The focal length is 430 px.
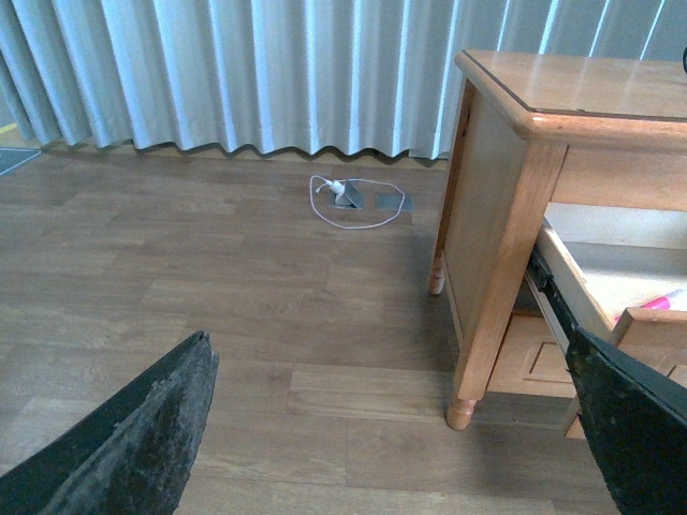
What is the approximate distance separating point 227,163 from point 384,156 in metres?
0.646

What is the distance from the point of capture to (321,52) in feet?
4.884

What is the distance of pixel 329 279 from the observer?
1.051 metres

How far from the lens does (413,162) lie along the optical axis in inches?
68.81

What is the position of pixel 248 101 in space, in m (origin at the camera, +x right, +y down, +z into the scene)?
(-0.355, -0.606, 1.597)

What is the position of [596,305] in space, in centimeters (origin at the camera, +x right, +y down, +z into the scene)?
(21.6, 3.6, 36.3)

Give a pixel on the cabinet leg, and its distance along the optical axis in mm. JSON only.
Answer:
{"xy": [472, 365], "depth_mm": 594}

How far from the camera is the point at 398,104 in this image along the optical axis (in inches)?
61.75

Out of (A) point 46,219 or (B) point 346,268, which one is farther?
(A) point 46,219

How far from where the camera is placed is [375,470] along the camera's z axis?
63.7cm

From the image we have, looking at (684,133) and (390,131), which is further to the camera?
(390,131)

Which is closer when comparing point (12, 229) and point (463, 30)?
point (12, 229)

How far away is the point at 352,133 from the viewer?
5.429 feet

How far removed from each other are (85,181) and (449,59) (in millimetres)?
1354

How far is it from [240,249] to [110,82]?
94.4 cm

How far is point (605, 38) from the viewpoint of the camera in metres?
1.382

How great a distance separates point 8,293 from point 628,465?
47.66 inches

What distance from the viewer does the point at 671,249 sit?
23.04 inches
